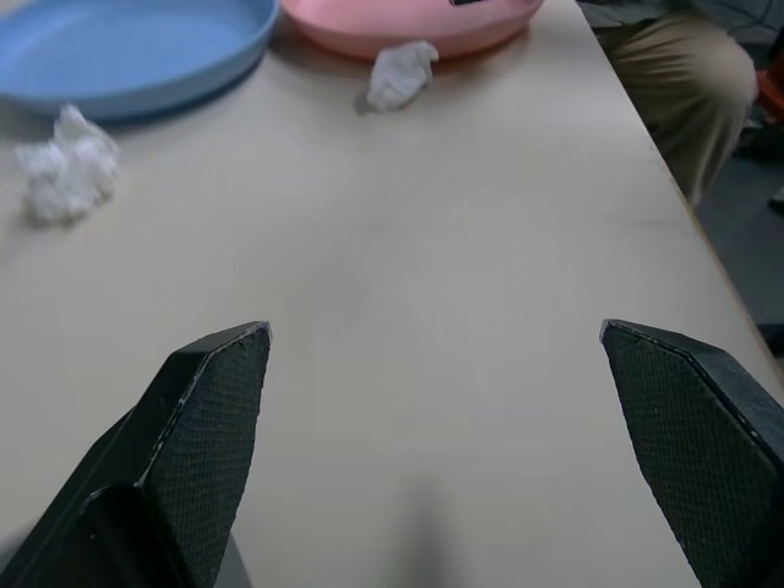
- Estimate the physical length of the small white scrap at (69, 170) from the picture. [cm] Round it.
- Looks like 5 centimeters.
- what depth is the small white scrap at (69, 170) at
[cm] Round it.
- 23 centimeters, roughly.
